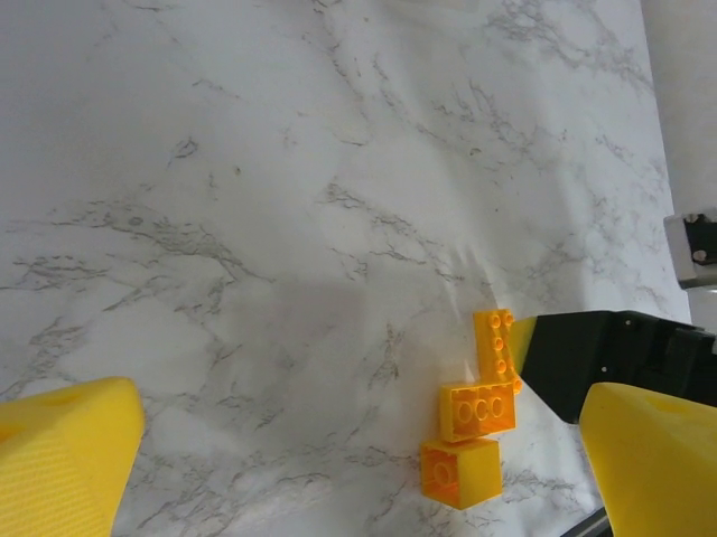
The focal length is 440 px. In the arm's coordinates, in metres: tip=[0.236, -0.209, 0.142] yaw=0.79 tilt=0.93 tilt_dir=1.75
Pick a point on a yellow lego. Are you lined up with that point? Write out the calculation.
Yellow lego: at (462, 476)
Spot straight below the gripper: (185, 374)
Error right in the image ~ 0.149 m
Error up in the image ~ -0.058 m
Image right, in the arm's axes = (cos(yaw), sin(yaw)) = (cos(0.79), sin(0.79)) = (0.704, 0.710)
Image up, in the arm's axes = (-sin(yaw), cos(yaw)) = (-0.710, 0.704)
Move = error right * image right + error up * image up = 0.149 * (0.704, 0.710) + (-0.058) * (-0.710, 0.704) = (0.146, 0.065) m
Target = tip + move = (0.236, -0.209) + (0.146, 0.065) = (0.382, -0.144) m
Length of the move = sqrt(0.146**2 + 0.065**2) = 0.160 m
Lined up (within 0.02 m)? 0.160 >= 0.02, so no
